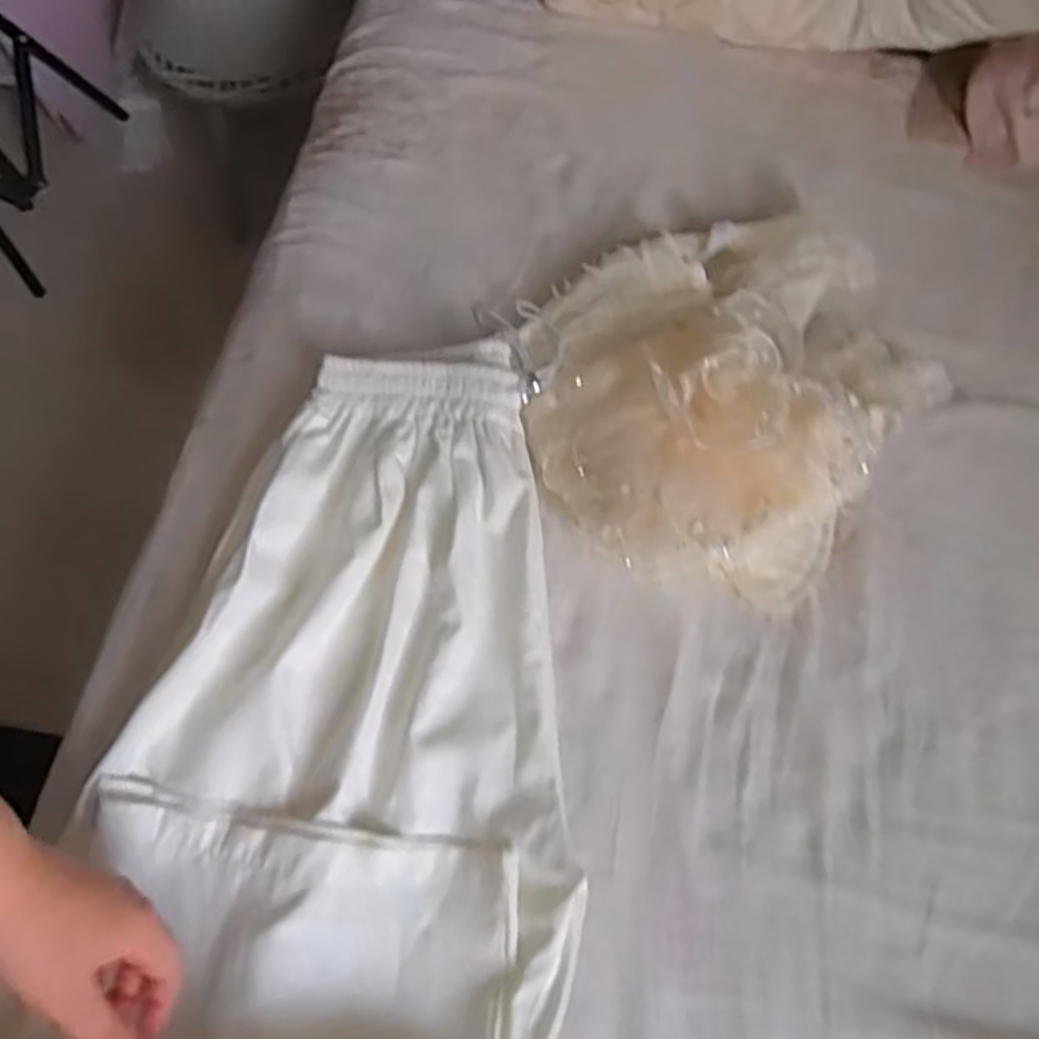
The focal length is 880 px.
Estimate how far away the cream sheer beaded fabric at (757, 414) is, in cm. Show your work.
Edges: (831, 234), (607, 554)
Real size ≈ 25.8 cm
Apparent size = √((831 - 607)² + (554 - 234)²) = 391 px
Distance = focal length · real size / apparent size = 880 · 25.8 / 391 = 58.1 cm
